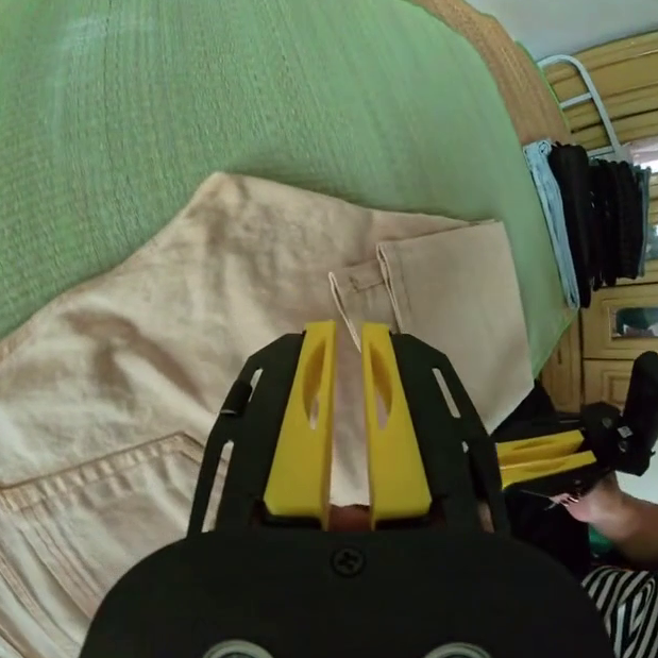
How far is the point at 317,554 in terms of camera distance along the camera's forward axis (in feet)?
0.155

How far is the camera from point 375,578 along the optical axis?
4.3cm

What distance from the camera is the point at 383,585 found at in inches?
1.64

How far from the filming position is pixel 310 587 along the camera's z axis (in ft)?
0.139
